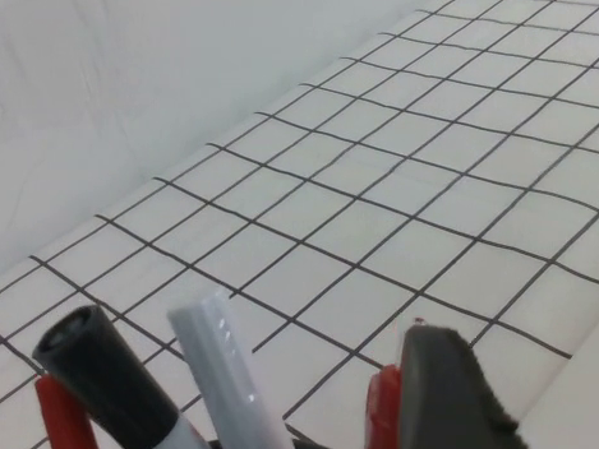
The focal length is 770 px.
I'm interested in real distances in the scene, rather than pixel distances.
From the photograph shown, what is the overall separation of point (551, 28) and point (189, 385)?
0.402 metres

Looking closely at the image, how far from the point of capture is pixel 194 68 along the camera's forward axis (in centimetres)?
52.7

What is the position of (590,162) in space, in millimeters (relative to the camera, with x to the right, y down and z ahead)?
(162, -35, 442)

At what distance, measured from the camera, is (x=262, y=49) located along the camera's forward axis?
56.6 centimetres

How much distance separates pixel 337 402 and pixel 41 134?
0.249 m

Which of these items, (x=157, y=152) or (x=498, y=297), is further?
(x=157, y=152)

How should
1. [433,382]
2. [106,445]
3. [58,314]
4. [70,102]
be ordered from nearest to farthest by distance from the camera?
[433,382]
[106,445]
[58,314]
[70,102]

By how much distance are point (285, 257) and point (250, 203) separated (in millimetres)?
65

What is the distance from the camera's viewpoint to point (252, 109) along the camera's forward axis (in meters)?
0.576

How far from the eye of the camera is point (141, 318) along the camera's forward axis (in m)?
0.406

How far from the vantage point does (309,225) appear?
446mm

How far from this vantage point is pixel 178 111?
0.527 metres

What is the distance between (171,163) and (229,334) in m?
0.381

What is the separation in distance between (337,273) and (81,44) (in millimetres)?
209

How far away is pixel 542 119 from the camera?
49.0cm

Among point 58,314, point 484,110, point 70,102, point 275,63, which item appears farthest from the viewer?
point 275,63

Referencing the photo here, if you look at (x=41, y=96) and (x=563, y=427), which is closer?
(x=563, y=427)

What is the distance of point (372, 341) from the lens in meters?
0.360

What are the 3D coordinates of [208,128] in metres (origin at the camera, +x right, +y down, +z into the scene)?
(-0.065, -0.069, 0.551)

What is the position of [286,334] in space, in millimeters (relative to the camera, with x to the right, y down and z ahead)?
(-6, 53, 373)

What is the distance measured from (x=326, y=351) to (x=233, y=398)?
0.633ft

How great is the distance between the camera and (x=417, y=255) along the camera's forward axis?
1.326 feet
